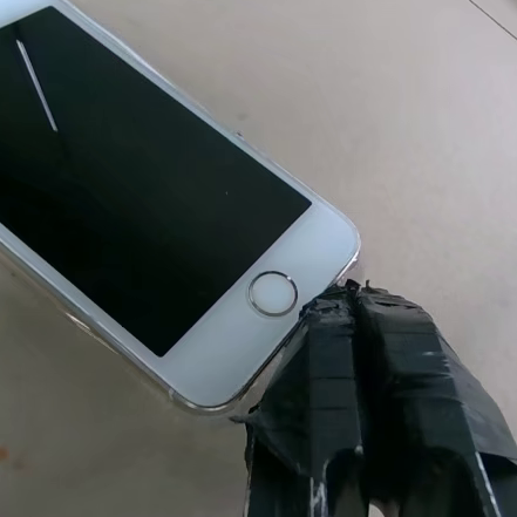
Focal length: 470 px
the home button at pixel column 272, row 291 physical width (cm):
1.1
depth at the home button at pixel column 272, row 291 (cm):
10.4
